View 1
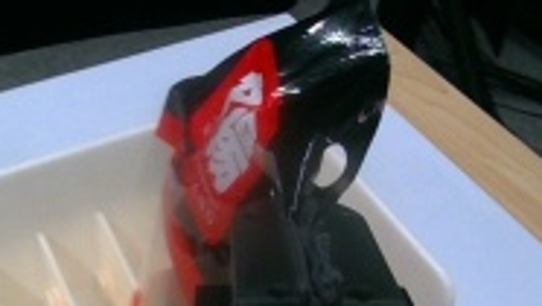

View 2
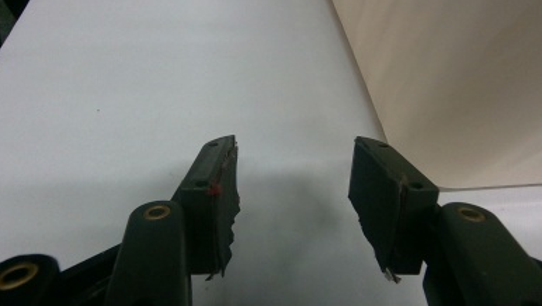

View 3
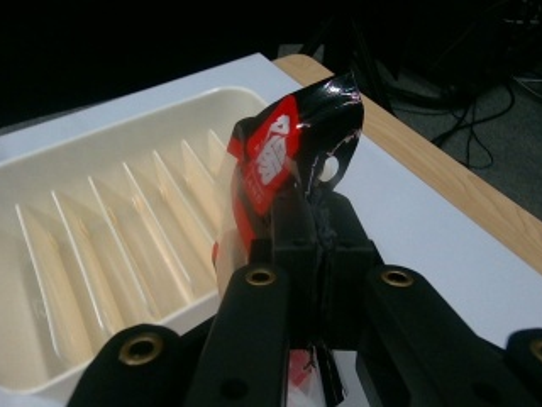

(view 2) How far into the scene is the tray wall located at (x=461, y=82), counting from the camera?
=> The tray wall located at (x=461, y=82) sits 98 mm from the camera.
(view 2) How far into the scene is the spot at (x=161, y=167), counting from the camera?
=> The spot at (x=161, y=167) appears at a camera distance of 130 mm.
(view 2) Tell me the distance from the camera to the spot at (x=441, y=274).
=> The depth of the spot at (x=441, y=274) is 66 mm.
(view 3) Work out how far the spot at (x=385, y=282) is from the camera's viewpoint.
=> From the lens, the spot at (x=385, y=282) is about 71 mm away.
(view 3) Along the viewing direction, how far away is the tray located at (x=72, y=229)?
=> The tray located at (x=72, y=229) has a depth from the camera of 272 mm.
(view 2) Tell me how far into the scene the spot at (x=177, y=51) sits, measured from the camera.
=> The photo places the spot at (x=177, y=51) at a depth of 172 mm.
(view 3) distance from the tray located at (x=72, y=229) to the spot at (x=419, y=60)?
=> A straight line from the tray located at (x=72, y=229) to the spot at (x=419, y=60) would be 1428 mm long.
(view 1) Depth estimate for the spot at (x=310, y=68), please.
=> Relative to the camera, the spot at (x=310, y=68) sits at a depth of 113 mm.
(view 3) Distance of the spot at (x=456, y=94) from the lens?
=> Along the camera's viewing axis, the spot at (x=456, y=94) is 1505 mm out.
